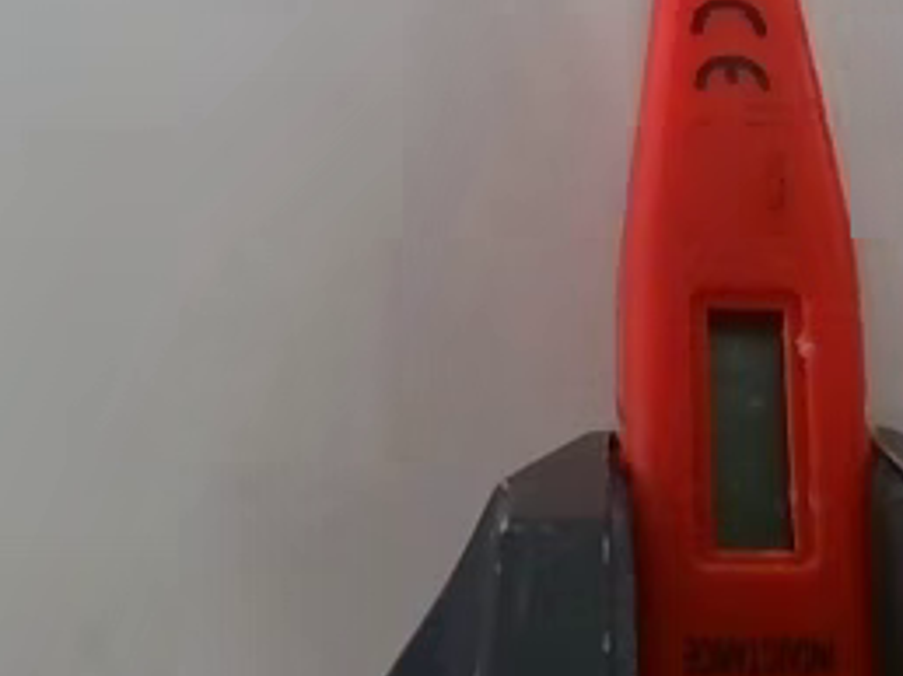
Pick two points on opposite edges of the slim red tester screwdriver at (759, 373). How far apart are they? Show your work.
True size ≈ 1.6 cm
Edge pixels: (622, 378), (863, 370)
Size in the image = √((863 - 622)² + (378 - 370)²) = 241 px
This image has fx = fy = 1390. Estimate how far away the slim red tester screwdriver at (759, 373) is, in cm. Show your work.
Distance = focal length · true size / size in the image = 1390 · 1.6 / 241 = 9.2 cm
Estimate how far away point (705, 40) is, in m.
0.10
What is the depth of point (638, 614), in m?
0.09
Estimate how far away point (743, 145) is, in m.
0.09
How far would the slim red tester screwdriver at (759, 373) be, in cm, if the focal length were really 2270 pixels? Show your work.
Distance = focal length · true size / size in the image = 2270 · 1.6 / 241 = 15.1 cm
